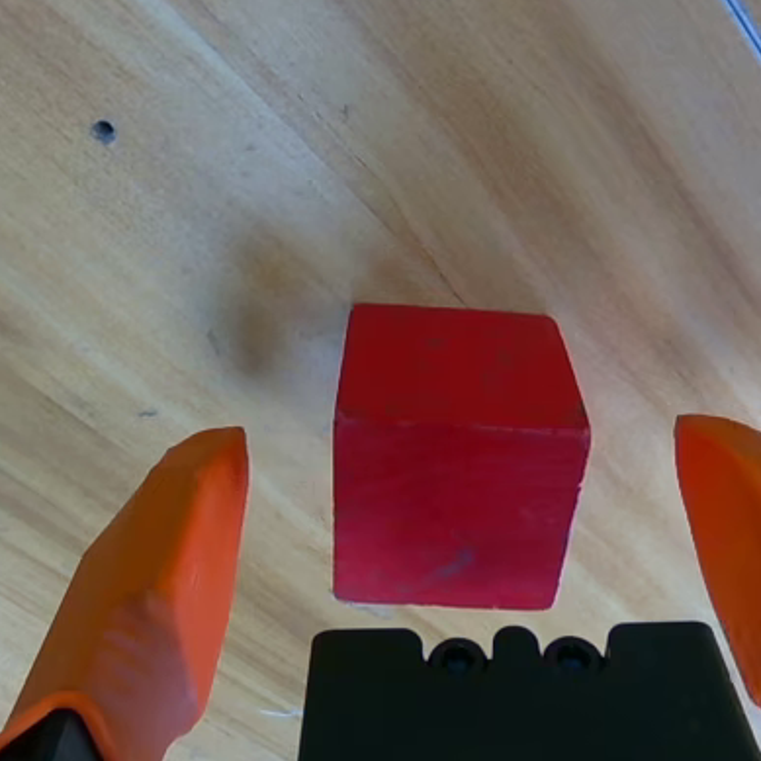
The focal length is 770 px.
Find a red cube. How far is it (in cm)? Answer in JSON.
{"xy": [462, 431], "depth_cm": 11.7}
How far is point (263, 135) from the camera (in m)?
0.132
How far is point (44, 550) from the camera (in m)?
0.186
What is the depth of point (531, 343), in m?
0.140
